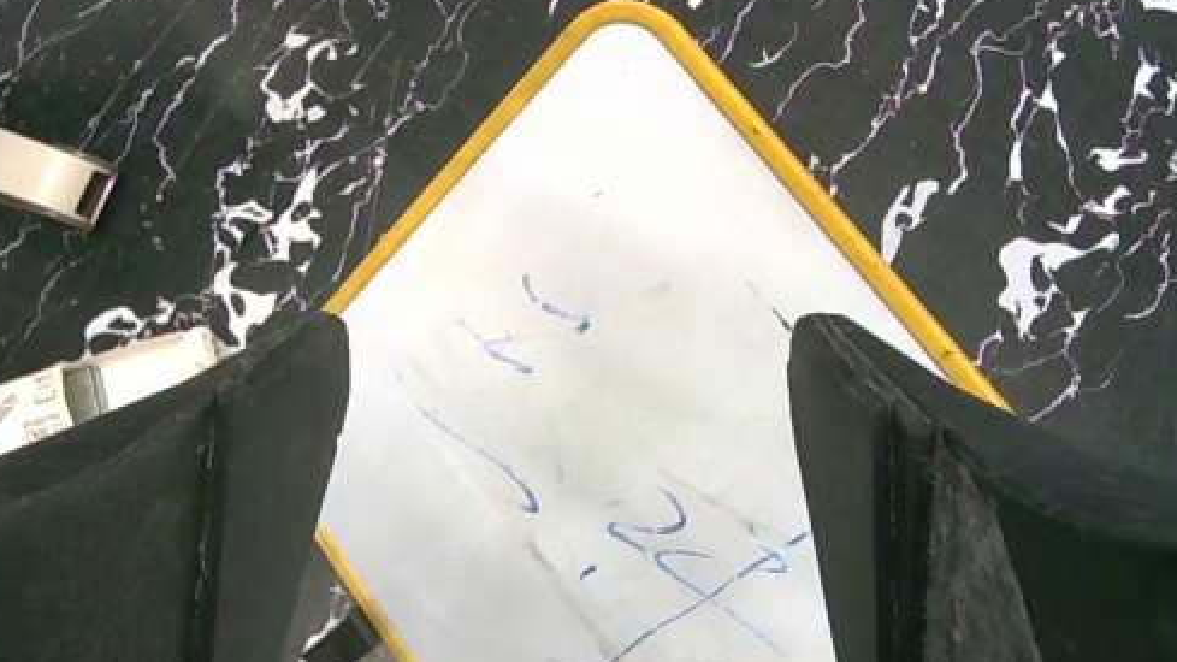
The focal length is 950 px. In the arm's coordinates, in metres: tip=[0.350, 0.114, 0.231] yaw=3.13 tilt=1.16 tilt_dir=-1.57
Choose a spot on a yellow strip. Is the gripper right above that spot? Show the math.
Yellow strip: at (643, 15)
Going straight down, the gripper lands at: (593, 403)
Offset right in the image ≈ 0.015 m
Offset up in the image ≈ 0.094 m
Image right, in the arm's axes = (cos(yaw), sin(yaw)) = (cos(3.13), sin(3.13)) = (-1.000, 0.012)
Image up, in the arm's axes = (-sin(yaw), cos(yaw)) = (-0.012, -1.000)
Move = offset right · image right + offset up · image up = 0.015 · (-1.000, 0.012) + 0.094 · (-0.012, -1.000) = (-0.016, -0.094) m
New position = tip + move = (0.350, 0.114) + (-0.016, -0.094) = (0.334, 0.020) m
Length of the move = √((-0.016)² + (-0.094)²) = 0.095 m
Lined up (within 0.02 m)? 0.095 ≥ 0.02, so no
